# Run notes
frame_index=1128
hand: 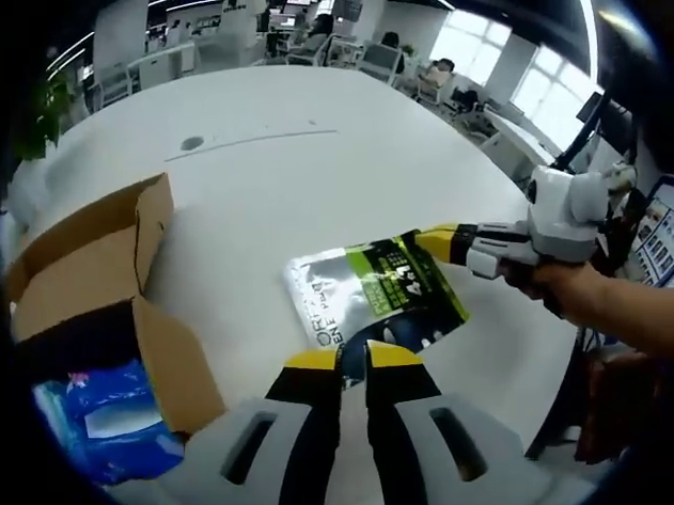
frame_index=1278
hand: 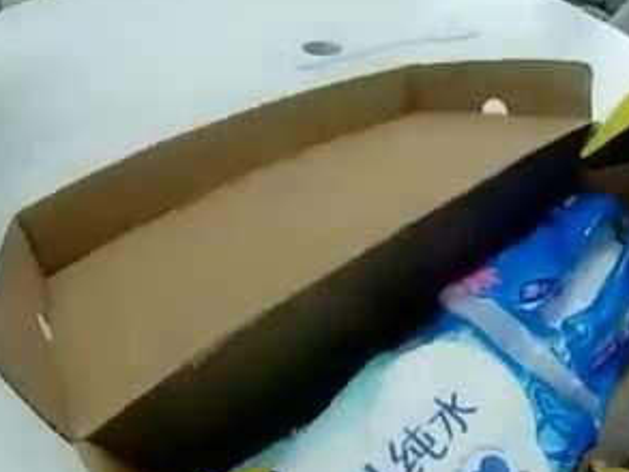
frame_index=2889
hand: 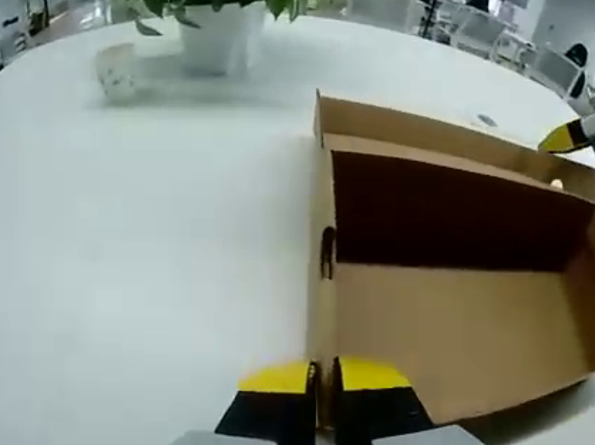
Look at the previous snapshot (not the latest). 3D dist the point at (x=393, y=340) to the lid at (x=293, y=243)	7 cm
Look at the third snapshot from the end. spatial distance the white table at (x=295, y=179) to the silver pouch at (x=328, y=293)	15 cm
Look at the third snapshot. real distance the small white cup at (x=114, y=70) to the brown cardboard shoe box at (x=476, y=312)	53 cm
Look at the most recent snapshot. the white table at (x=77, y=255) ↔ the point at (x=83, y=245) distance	1 cm
